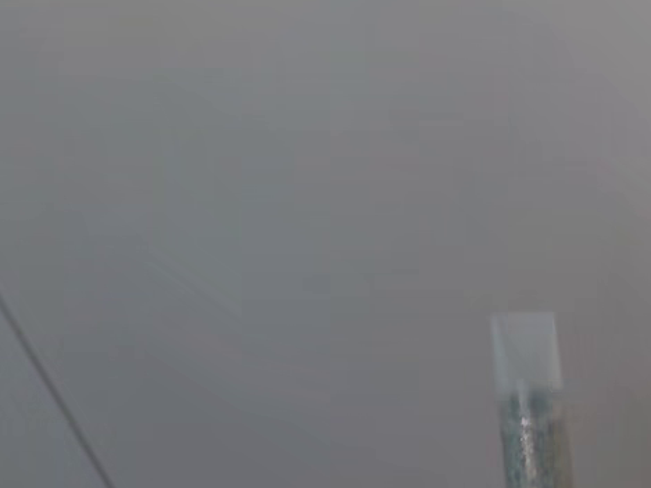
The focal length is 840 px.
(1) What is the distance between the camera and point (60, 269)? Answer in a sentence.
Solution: Point (60, 269) appears at a camera distance of 486 millimeters.
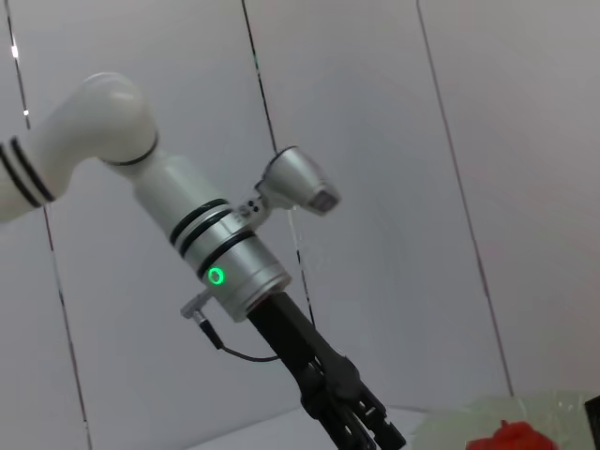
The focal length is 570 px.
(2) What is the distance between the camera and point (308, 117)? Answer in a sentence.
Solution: Point (308, 117) appears at a camera distance of 1006 millimeters.
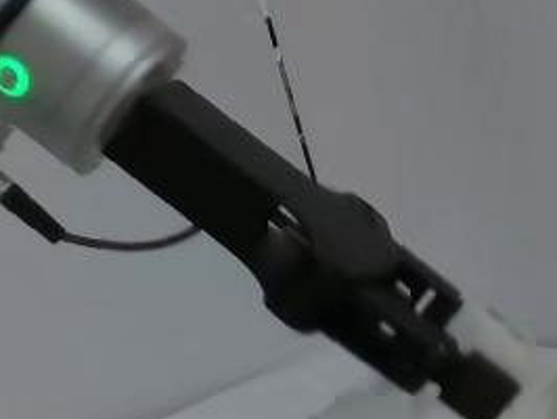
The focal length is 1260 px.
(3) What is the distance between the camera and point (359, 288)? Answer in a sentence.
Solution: Point (359, 288) appears at a camera distance of 404 millimeters.
